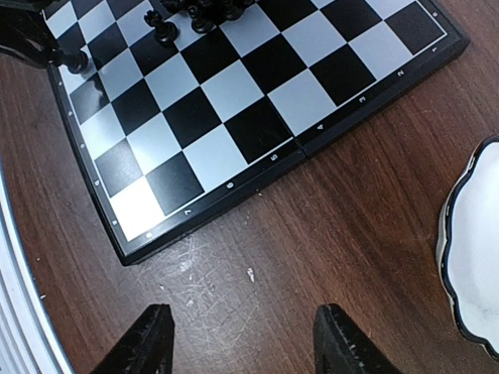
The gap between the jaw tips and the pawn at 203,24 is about 19.1 centimeters.
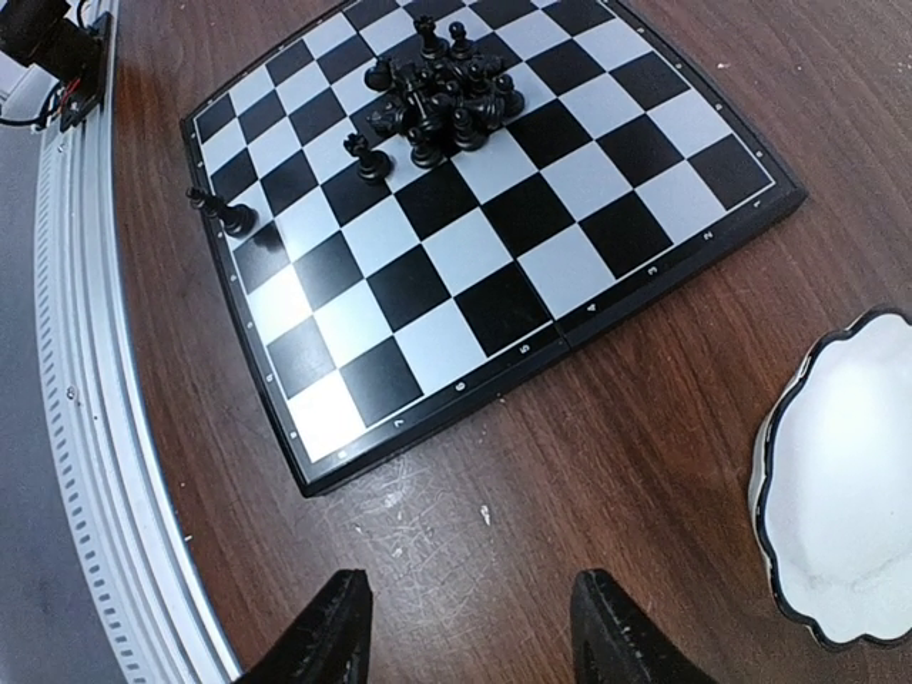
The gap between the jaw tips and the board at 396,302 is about 14.9 centimeters.
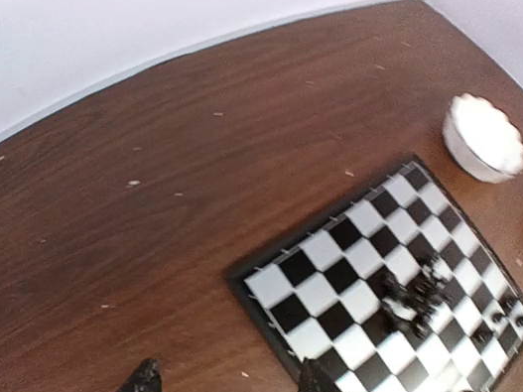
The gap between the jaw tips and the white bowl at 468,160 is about 42.8 centimeters.
